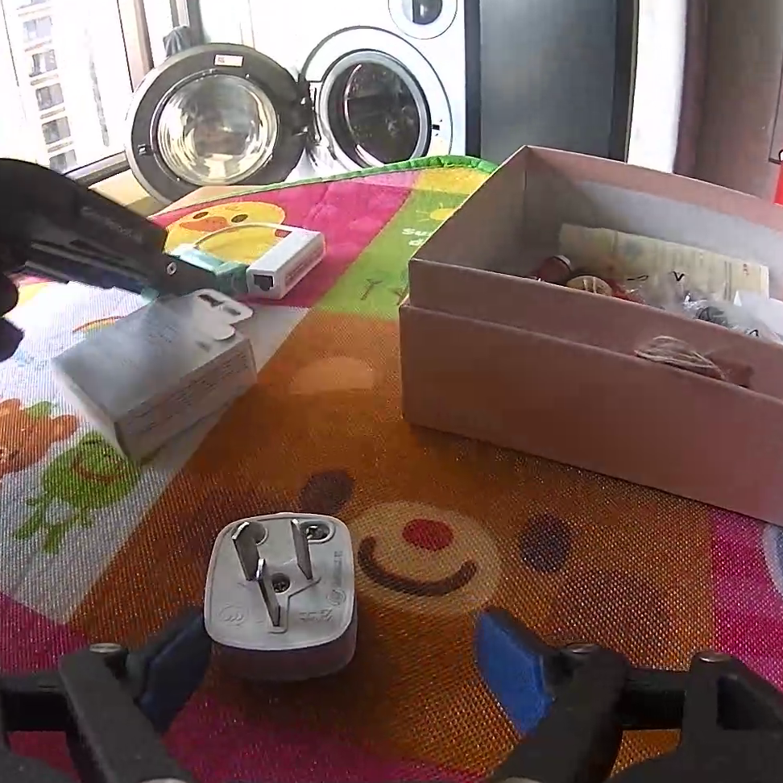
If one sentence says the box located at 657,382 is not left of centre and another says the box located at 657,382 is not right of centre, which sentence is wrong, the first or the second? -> The second
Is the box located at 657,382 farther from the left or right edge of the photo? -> Left
